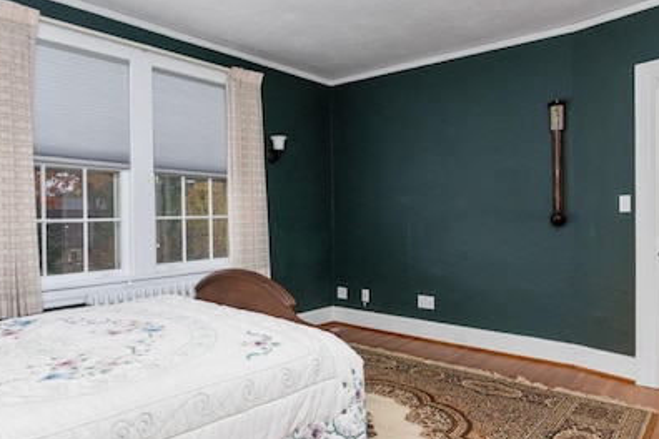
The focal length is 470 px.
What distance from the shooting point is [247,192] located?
4018 mm

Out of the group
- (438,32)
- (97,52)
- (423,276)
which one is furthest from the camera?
(423,276)

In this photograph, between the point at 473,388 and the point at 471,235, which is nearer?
the point at 473,388

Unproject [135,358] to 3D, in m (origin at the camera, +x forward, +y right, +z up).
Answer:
(1.60, -0.67, -0.48)

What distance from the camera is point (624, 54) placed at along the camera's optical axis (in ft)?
10.8

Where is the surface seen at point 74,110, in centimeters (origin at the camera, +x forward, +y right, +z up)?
(303, -168, 72)

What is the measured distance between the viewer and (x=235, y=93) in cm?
397

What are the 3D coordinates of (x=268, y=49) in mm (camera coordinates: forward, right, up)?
(4032, -531, 1482)

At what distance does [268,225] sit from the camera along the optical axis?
14.3 ft

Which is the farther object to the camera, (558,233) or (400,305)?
(400,305)

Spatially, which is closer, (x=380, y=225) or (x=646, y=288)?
(x=646, y=288)

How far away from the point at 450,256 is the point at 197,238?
226 cm

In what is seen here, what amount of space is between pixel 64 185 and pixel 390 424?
8.40 feet

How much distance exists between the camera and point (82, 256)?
3151 mm

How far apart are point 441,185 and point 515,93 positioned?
986mm

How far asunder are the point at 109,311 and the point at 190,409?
3.85 feet

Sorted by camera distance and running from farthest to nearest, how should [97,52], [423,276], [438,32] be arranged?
[423,276]
[438,32]
[97,52]

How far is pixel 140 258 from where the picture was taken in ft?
11.1

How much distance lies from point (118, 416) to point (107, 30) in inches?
113

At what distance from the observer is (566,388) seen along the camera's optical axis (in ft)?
10.3

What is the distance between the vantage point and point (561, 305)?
365 centimetres

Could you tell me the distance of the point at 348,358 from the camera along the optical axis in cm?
188

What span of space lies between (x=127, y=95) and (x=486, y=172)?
2.95 m
